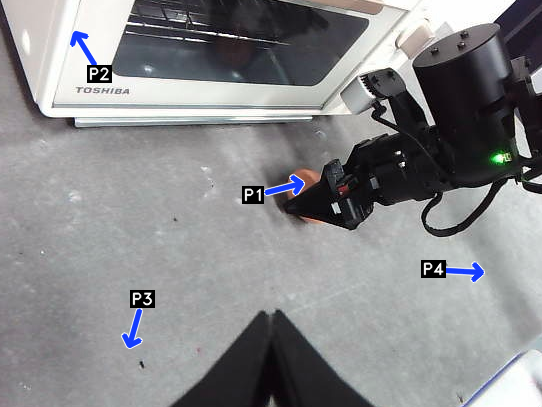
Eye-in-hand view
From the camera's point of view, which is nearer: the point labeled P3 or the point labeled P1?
the point labeled P3

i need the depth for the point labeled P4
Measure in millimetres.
588 mm

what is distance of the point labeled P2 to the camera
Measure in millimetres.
290 mm

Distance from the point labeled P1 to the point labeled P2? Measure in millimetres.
241 mm

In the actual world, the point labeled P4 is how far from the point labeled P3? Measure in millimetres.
462 mm

